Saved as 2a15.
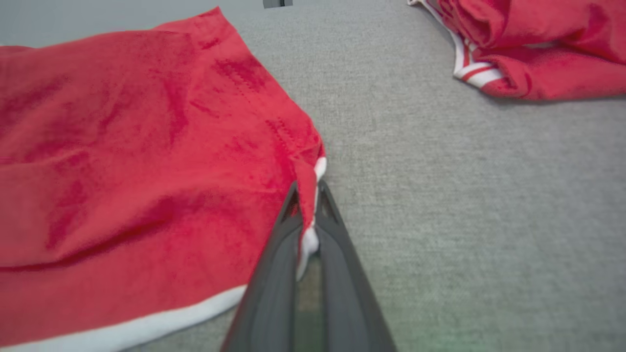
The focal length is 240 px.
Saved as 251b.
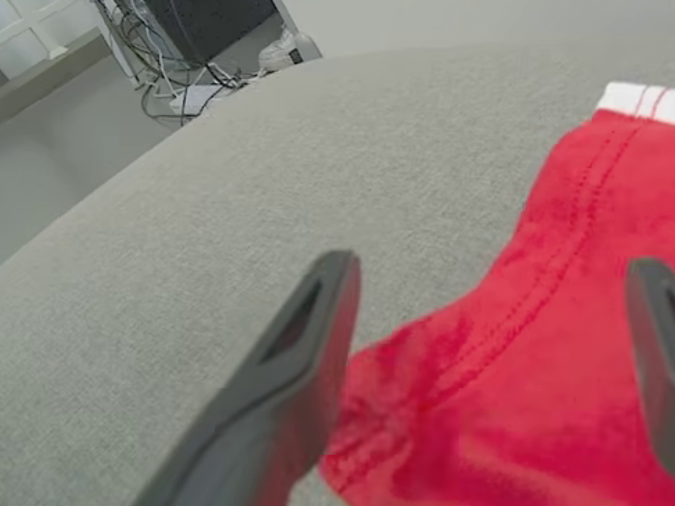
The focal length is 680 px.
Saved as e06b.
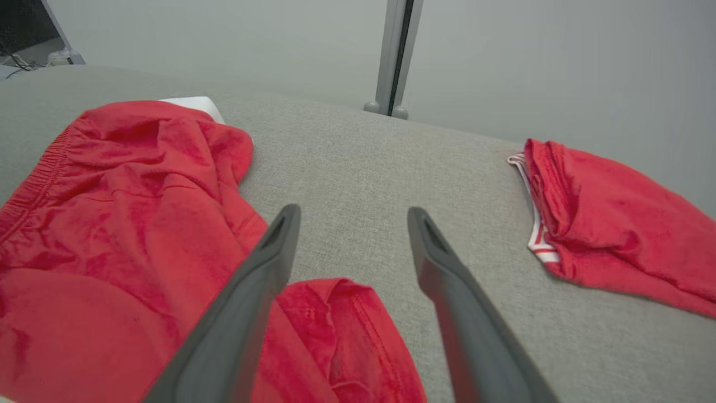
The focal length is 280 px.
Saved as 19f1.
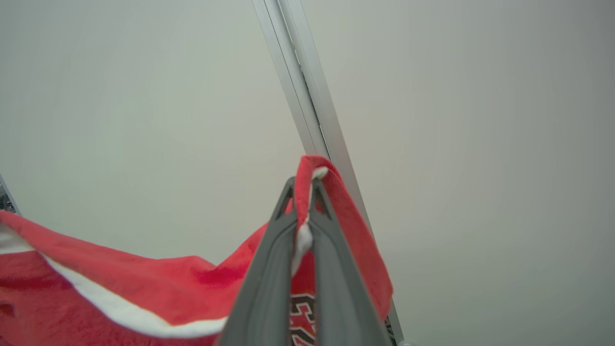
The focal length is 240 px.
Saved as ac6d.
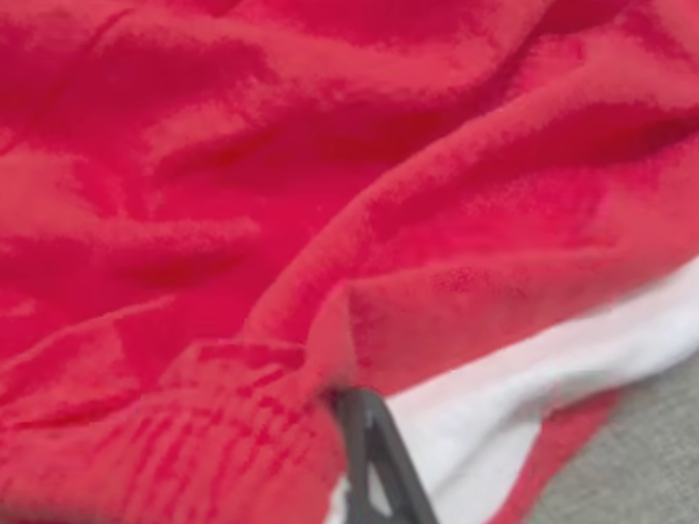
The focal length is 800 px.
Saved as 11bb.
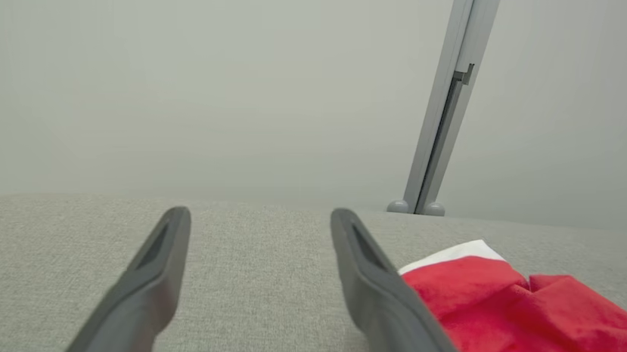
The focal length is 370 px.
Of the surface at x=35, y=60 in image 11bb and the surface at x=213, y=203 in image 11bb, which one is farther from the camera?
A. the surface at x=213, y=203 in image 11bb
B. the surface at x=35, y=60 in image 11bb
B.
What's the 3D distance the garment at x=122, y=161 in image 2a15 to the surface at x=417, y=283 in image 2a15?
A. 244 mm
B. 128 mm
B.
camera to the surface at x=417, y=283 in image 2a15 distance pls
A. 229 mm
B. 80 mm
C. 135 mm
B.
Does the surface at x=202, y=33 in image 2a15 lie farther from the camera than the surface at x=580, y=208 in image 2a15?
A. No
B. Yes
B.
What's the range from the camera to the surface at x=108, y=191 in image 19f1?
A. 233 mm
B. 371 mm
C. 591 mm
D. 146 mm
C.
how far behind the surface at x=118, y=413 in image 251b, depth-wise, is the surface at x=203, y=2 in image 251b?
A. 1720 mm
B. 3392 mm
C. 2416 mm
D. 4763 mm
A.
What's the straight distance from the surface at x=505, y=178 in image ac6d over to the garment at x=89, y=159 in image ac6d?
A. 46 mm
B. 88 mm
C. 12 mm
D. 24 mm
B.
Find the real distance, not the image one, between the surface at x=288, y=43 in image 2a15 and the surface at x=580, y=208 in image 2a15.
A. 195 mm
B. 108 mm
A.
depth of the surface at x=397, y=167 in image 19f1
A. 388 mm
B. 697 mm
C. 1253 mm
A.
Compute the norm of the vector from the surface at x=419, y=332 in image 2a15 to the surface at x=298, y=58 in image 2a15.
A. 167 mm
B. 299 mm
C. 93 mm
A.
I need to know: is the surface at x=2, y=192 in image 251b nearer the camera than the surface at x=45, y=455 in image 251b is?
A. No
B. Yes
A.
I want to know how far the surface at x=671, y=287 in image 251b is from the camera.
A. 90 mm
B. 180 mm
A.
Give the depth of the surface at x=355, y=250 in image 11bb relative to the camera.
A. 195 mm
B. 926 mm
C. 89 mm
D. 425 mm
C.
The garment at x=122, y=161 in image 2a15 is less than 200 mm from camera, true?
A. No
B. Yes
B.
